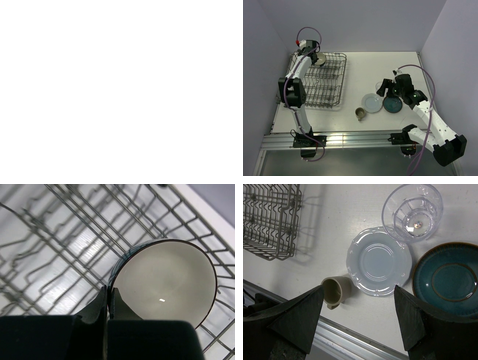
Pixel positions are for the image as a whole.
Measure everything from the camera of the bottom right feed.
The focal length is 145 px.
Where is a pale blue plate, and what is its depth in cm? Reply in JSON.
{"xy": [379, 261], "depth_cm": 31.7}
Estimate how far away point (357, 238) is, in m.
0.328
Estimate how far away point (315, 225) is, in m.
0.406
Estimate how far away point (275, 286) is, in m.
0.532
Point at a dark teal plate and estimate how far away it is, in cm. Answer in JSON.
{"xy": [449, 277], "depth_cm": 25.8}
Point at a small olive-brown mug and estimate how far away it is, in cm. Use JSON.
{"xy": [336, 291], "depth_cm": 37.9}
